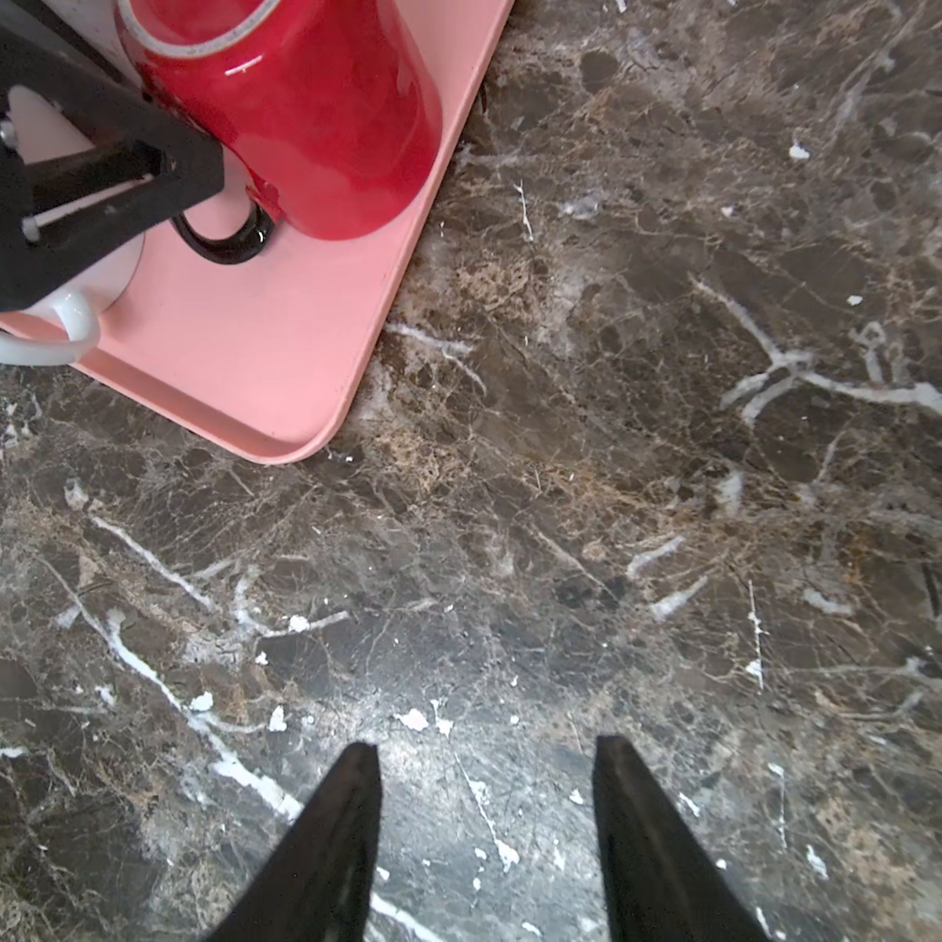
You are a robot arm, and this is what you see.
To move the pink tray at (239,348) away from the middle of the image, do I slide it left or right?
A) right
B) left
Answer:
B
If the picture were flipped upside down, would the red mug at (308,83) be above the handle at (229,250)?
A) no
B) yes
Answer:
A
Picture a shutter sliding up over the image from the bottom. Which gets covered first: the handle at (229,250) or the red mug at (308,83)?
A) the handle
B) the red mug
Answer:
A
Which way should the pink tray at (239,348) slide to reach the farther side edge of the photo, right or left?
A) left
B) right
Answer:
B
